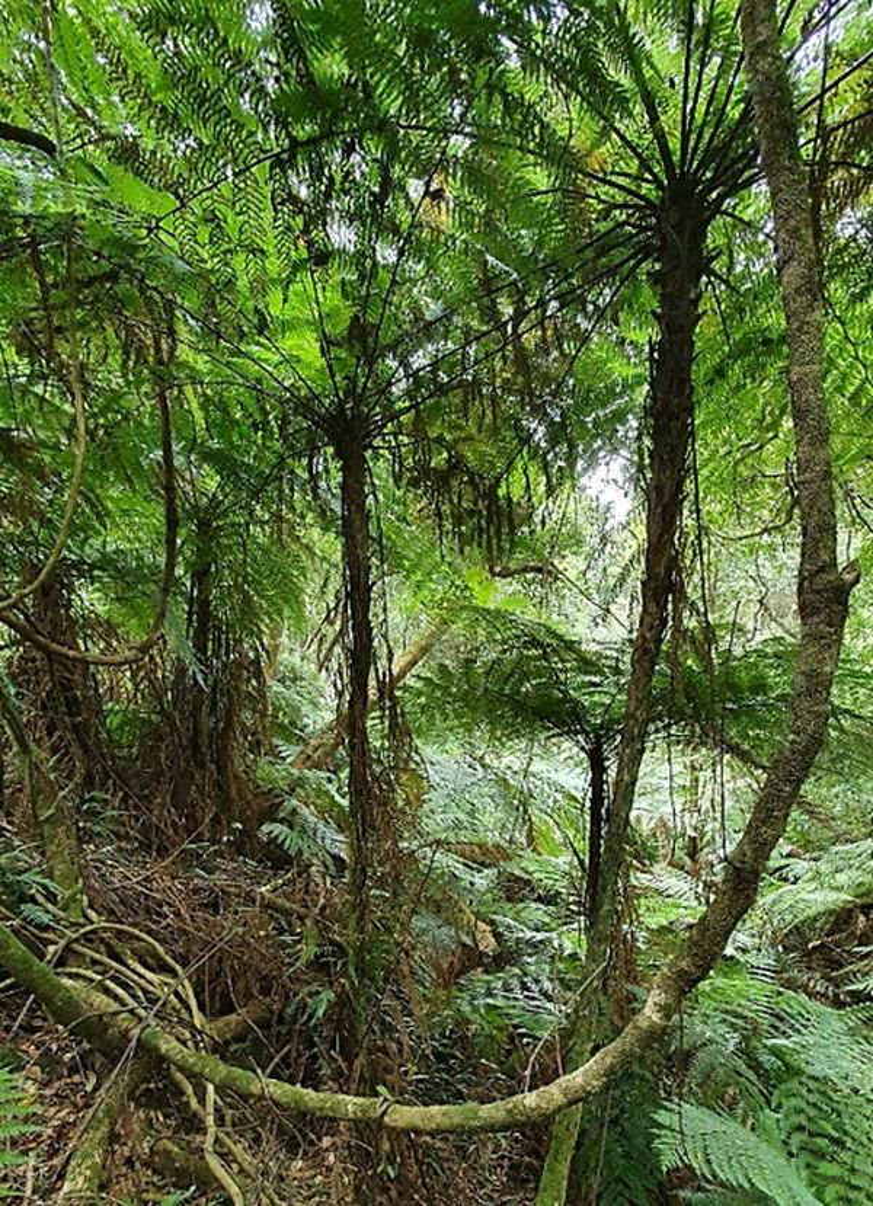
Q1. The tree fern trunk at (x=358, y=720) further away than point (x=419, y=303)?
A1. no

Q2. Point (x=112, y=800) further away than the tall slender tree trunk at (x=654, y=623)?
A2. yes

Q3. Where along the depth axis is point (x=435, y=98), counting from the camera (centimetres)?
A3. 309.6 cm

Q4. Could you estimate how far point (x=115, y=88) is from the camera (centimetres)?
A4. 356.4 cm

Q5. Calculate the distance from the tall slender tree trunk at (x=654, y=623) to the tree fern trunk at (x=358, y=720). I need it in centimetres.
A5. 120.3 cm

